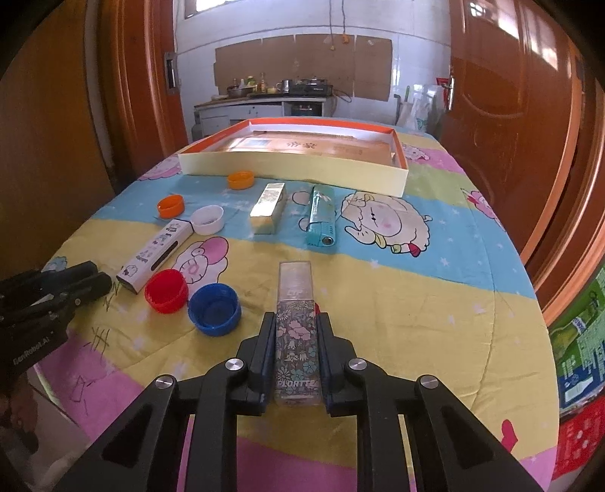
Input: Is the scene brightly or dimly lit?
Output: The scene is brightly lit, with light reflecting off the doors.
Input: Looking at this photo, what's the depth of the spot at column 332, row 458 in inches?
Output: 2.9 inches
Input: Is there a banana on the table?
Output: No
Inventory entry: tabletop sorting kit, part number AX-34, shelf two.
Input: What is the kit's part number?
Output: The kit's part number is AX-34.
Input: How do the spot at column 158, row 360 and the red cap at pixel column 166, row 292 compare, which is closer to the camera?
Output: the spot at column 158, row 360
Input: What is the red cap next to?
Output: The blue cap
